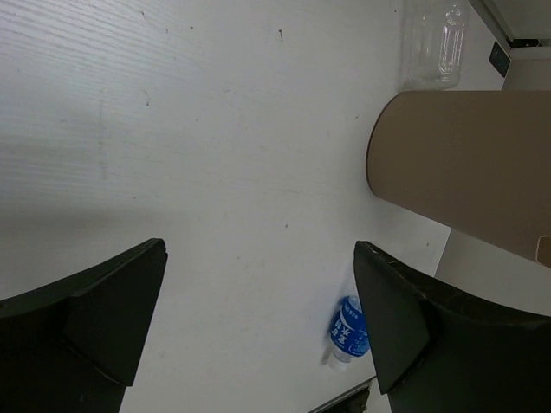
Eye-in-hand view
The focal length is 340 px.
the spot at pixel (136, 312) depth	11.9 centimetres
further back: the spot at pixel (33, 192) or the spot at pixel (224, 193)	the spot at pixel (224, 193)
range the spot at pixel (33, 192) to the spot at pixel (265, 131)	19.9 centimetres
